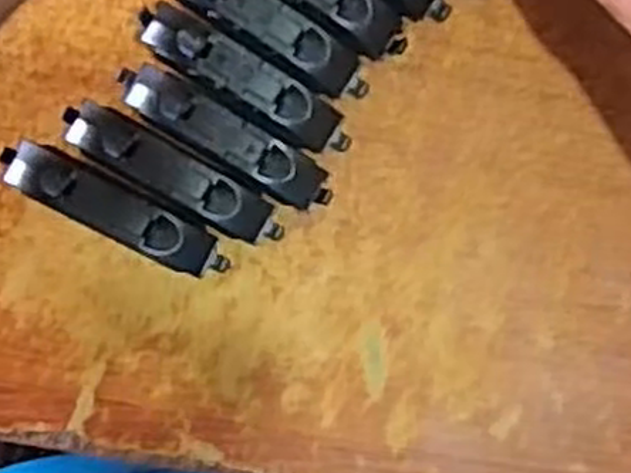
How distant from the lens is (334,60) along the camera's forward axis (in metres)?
0.360

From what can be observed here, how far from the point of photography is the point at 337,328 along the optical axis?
37.5 cm

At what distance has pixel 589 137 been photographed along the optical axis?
0.380 metres

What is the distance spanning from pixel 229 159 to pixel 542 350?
0.441 feet

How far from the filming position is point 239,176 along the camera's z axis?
1.168ft

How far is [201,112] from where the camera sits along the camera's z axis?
35.2 centimetres

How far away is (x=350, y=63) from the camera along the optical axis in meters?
0.363

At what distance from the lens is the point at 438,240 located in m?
0.376

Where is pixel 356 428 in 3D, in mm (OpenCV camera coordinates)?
(15, 70, 375)

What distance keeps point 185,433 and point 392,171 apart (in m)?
0.120

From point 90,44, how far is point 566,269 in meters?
0.189

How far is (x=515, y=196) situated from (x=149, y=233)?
132 mm

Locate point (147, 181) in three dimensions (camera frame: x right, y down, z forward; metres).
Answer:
(-0.056, -0.019, 0.352)

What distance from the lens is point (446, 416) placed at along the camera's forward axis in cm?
37.7

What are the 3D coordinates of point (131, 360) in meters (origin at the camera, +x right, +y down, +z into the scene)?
(-0.065, 0.044, 0.370)

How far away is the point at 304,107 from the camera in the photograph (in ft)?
1.173

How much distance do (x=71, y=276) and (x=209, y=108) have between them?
7.7 centimetres

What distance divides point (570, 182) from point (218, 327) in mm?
139
